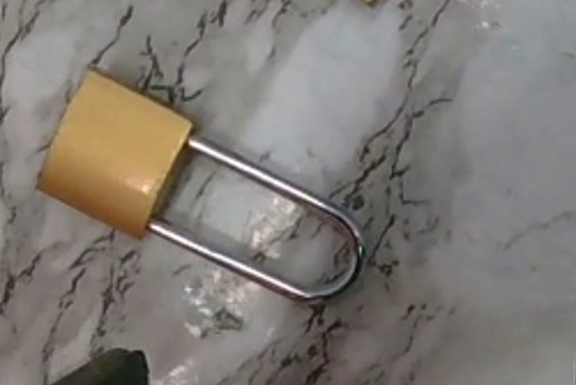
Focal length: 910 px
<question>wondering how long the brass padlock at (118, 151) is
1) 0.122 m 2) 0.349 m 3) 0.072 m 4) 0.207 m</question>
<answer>3)</answer>
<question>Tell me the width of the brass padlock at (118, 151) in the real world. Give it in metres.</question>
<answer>0.025 m</answer>
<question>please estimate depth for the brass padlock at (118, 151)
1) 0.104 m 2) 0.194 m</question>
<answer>2)</answer>
